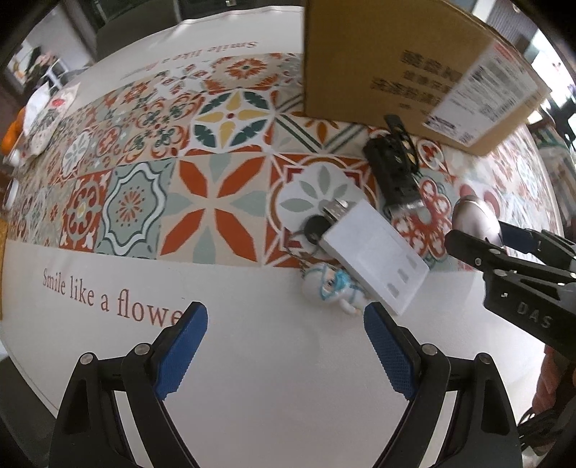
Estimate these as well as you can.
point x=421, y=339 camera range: 14.3 centimeters
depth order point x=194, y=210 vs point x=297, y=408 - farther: point x=194, y=210
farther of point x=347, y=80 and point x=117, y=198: point x=117, y=198
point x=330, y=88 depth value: 14.4 centimeters
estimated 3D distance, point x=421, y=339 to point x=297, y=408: 11.1 centimeters
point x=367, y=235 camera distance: 14.2 centimeters
